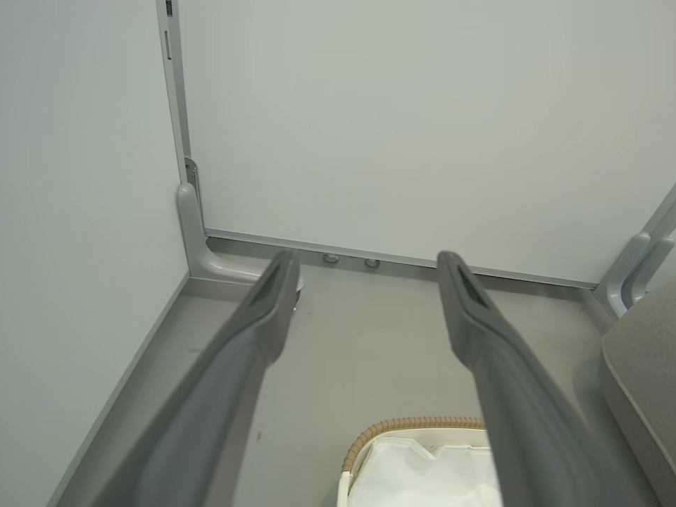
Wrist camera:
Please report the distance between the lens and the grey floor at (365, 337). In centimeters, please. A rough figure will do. 69
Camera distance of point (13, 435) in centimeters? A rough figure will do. 30
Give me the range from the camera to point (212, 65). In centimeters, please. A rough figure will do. 55
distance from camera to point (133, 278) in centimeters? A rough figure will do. 47
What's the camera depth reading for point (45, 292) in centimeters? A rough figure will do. 32
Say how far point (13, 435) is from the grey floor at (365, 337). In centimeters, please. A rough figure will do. 51
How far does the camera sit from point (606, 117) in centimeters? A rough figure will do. 56
